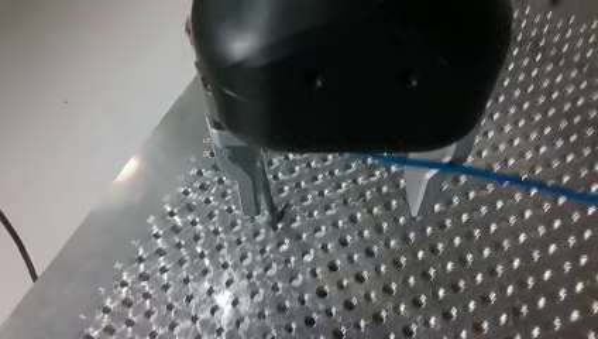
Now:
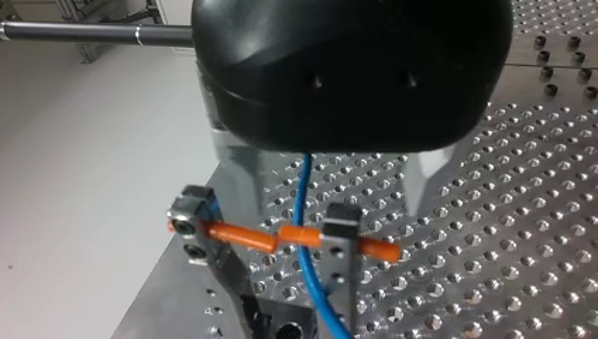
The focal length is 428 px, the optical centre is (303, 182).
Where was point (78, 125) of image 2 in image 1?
out of view
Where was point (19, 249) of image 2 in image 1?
[70, 86]
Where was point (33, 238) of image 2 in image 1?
[82, 78]
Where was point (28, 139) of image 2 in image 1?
out of view
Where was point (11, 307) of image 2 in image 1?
[65, 135]
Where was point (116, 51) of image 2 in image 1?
out of view
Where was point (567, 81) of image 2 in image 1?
out of view
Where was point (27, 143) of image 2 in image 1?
out of view
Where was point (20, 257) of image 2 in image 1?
[72, 94]
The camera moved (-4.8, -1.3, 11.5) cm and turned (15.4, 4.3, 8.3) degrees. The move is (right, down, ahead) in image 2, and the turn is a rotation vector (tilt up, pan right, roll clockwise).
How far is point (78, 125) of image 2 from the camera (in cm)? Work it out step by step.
Match in image 1: out of view, so can't triangulate
Depth by eye ≈ 170.8 cm
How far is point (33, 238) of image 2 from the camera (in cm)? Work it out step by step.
Match in image 1: (82, 78)
Lens distortion: small
With the camera's turn undone = (82, 78) rotated by (-15.4, -4.3, -8.3) degrees = (39, 229)
Shift in y = 229 − 238 = -9 px, too small to triangulate
Depth by eye ≈ 133.4 cm
